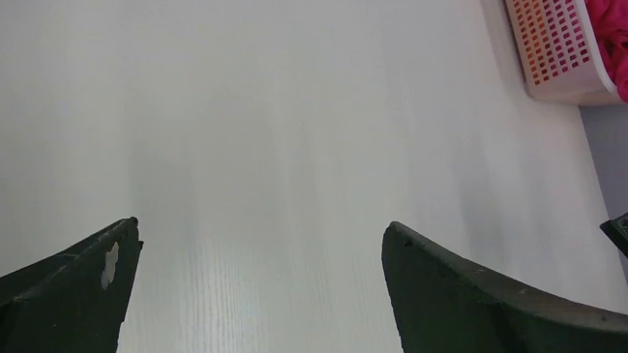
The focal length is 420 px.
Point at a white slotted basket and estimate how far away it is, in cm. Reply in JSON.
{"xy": [567, 76], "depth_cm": 55.8}
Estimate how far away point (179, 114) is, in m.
0.350
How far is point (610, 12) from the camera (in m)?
0.565
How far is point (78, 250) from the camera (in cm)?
11.2
